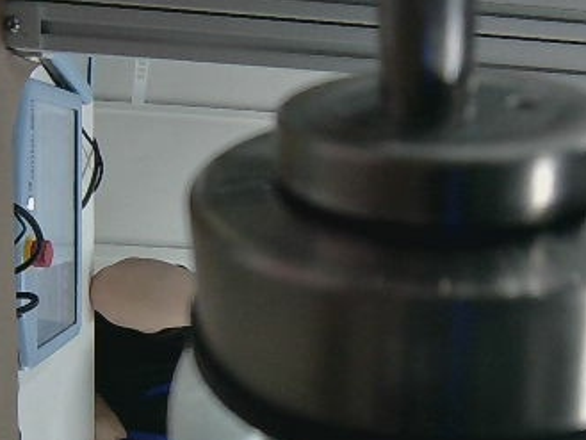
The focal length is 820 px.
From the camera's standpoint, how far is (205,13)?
53.2 cm

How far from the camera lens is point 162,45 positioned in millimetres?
534

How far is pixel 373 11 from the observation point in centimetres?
53.0

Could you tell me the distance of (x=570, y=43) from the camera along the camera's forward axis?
540 mm

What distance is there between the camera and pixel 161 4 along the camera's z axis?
1.734 ft

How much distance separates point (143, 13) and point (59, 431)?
73.3 cm

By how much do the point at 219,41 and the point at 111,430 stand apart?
3.167 feet

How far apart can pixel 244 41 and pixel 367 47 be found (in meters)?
0.08

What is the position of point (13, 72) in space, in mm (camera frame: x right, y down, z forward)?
(-180, -94, 553)

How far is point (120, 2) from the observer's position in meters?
0.53

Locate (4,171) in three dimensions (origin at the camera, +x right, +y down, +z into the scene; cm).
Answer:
(-18.8, -3.1, 55.5)

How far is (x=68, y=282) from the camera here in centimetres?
103.8

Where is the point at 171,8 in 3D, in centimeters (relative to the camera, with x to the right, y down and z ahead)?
(-7.4, -13.0, 52.8)

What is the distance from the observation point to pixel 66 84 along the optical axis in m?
1.00

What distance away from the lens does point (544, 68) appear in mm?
544
